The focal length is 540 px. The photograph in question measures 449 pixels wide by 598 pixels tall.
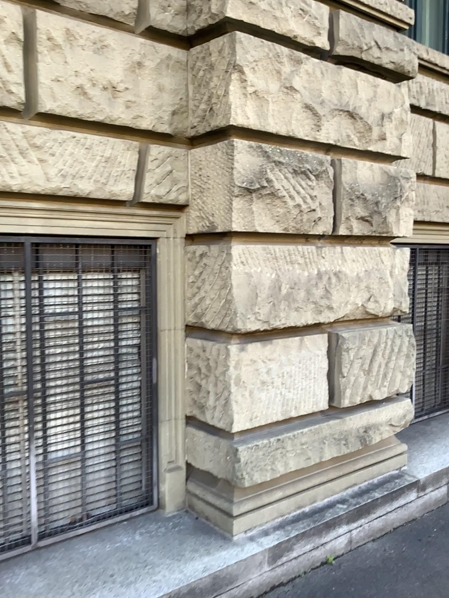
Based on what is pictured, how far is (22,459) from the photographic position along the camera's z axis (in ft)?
8.76

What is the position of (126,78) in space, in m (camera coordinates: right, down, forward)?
(-0.48, -1.08, 2.64)

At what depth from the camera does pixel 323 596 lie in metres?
2.73

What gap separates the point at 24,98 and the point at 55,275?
84 centimetres

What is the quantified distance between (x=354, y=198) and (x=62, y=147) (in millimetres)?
1681

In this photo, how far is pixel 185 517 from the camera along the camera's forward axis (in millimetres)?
3001

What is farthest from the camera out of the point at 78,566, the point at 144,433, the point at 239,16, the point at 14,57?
the point at 144,433

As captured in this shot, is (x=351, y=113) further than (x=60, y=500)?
Yes

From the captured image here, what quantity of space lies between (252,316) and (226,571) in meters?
1.22

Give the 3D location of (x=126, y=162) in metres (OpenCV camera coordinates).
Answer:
(-0.48, -0.67, 2.67)

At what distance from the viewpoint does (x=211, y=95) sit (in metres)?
2.74

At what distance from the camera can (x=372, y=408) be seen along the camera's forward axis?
341 centimetres

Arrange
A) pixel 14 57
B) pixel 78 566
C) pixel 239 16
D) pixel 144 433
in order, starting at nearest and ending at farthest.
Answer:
1. pixel 14 57
2. pixel 78 566
3. pixel 239 16
4. pixel 144 433

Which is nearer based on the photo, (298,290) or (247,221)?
(247,221)

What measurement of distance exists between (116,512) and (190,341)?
1.03m

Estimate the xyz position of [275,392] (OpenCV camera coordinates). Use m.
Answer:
(0.27, 0.50, 2.93)

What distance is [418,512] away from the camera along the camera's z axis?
3598 millimetres

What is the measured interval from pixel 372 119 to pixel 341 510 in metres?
2.33

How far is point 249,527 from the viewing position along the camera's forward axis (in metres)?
2.86

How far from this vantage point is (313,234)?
2984mm

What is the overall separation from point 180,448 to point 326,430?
842 millimetres

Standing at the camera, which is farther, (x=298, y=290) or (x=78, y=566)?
(x=298, y=290)

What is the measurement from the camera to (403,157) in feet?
11.4
